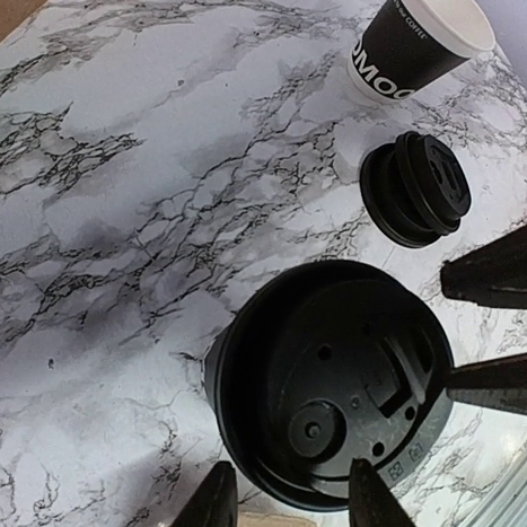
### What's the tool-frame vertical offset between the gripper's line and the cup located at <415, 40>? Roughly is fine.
up by 15 centimeters

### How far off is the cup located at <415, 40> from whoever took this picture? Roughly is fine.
around 23 centimeters

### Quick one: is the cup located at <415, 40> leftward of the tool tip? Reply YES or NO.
NO

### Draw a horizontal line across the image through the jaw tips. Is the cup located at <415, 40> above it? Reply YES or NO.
YES

